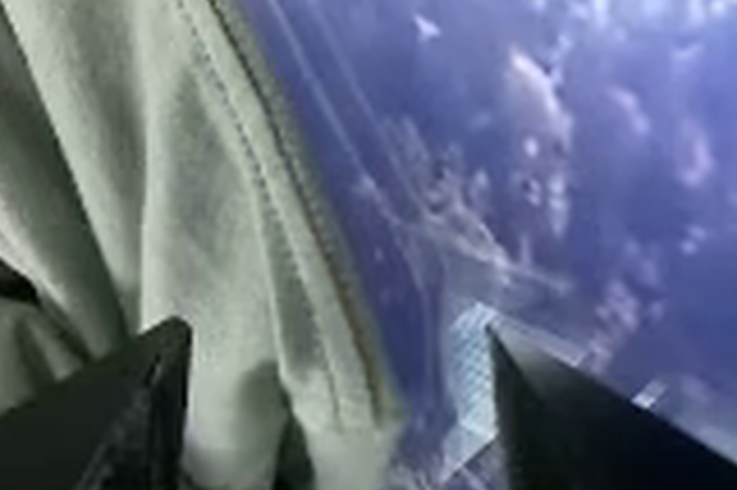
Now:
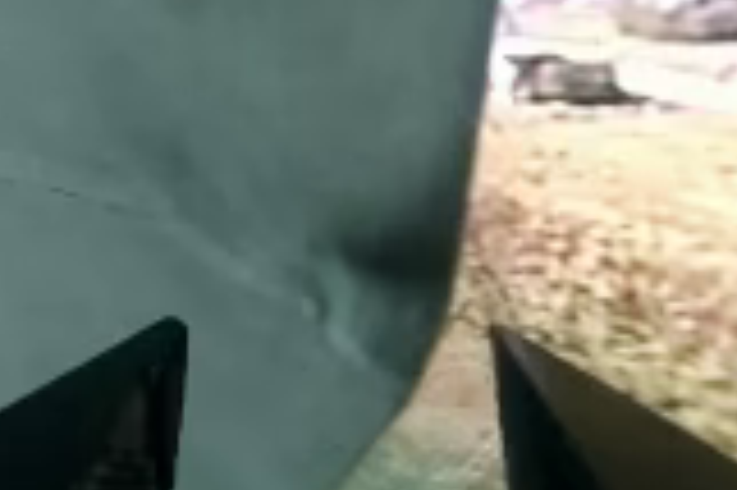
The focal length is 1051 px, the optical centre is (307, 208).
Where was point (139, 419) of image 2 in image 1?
on the gripper
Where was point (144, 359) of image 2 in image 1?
on the gripper
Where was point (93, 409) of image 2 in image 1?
on the gripper
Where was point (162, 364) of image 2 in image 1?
on the gripper
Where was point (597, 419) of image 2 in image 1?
on the gripper
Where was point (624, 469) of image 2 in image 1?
on the gripper
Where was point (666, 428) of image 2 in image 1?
on the gripper
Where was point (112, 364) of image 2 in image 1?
on the gripper
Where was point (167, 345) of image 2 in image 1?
on the gripper
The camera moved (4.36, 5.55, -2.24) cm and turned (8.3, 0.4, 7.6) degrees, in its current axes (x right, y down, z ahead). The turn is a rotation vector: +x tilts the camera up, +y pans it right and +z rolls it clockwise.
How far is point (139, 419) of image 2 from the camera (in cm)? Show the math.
Same point in image 1: it moves with the camera, so can't triangulate
Depth by eye: about 13.9 cm
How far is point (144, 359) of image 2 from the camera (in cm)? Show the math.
Same point in image 1: it moves with the camera, so can't triangulate
Depth by eye: about 14.6 cm
